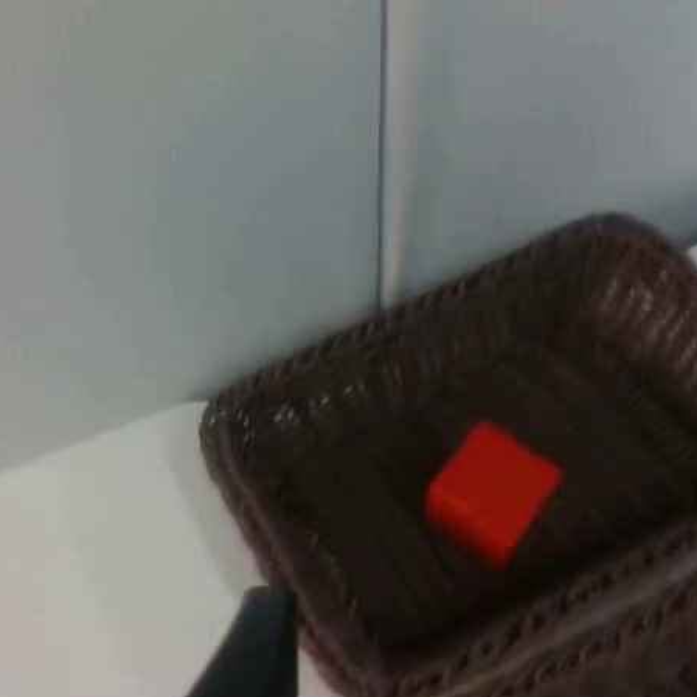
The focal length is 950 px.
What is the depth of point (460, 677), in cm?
42.8
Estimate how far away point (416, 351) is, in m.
0.537
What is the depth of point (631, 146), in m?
0.547
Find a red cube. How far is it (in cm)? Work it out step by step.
Location: (488, 495)
Opposite edges: (458, 538), (521, 445)
Apparent size = √((521 − 458)² + (538 − 445)²) = 112 px
Physical size ≈ 5.9 cm
Distance from the camera = focal length × physical size / apparent size = 950 × 5.9 / 112 = 50.0 cm
